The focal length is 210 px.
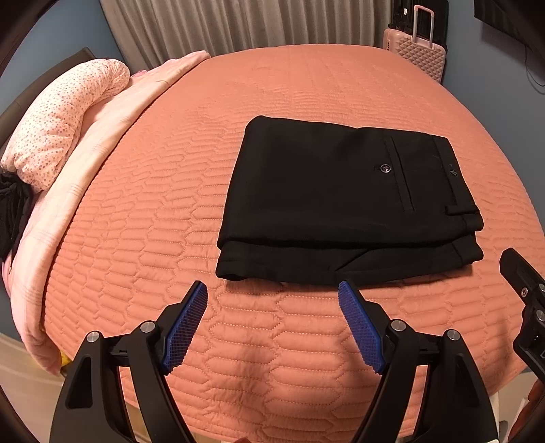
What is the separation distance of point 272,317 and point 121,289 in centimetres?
21.4

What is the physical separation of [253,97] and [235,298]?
46.4cm

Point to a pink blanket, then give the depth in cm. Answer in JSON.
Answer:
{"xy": [112, 129], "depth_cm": 44.9}

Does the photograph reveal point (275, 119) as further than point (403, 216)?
Yes

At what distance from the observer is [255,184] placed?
0.779 ft

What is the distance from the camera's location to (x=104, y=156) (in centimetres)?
42.0

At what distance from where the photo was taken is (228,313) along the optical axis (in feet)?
0.664

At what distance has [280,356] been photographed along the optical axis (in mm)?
174

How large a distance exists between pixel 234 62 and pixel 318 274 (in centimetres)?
98.2

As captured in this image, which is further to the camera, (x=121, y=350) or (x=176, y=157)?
(x=176, y=157)

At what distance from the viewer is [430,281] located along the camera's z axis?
0.612 ft

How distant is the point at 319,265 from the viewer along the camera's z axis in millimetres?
194

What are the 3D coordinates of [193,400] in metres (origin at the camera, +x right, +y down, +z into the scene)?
(-0.084, 0.179, 0.153)

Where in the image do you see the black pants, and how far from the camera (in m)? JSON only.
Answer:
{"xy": [343, 201], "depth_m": 0.220}

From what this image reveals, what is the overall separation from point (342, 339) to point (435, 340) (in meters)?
0.126

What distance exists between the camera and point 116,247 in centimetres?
26.7

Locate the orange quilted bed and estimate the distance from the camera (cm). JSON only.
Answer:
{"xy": [170, 238], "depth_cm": 26.2}

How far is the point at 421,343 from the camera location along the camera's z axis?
0.063 meters

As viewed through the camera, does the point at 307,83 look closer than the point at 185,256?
No

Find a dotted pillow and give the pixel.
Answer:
(61, 123)

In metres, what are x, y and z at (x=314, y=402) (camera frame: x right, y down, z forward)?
(0.038, 0.162, 0.144)
